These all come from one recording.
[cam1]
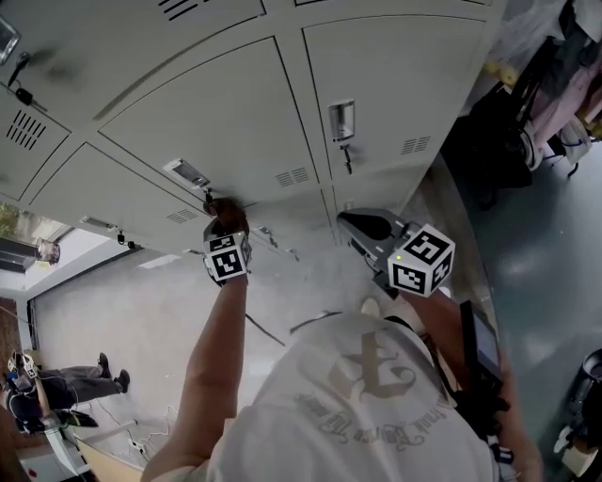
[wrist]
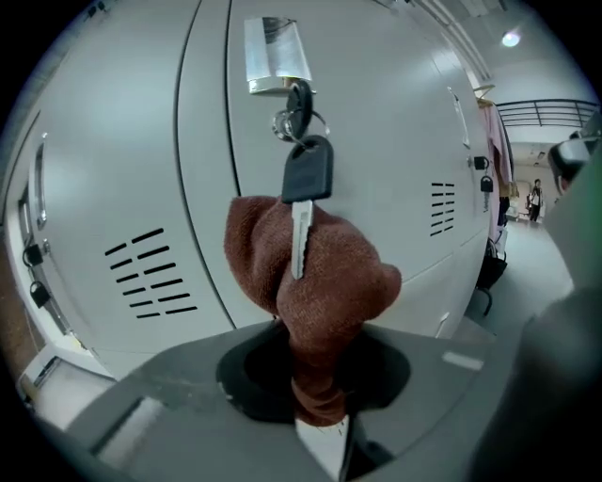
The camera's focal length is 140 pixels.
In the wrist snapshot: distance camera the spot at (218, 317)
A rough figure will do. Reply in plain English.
Estimated at 293 mm.

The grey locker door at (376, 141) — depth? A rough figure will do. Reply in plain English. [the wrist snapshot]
235 mm, roughly.

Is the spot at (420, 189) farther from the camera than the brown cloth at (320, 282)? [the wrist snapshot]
yes

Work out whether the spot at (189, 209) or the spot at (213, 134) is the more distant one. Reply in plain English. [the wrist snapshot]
The spot at (189, 209) is further away.

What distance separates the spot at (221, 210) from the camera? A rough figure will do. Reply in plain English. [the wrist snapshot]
223 mm from the camera.

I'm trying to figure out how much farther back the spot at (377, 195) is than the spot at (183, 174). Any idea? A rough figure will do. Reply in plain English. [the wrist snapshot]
It's 89 mm deeper.

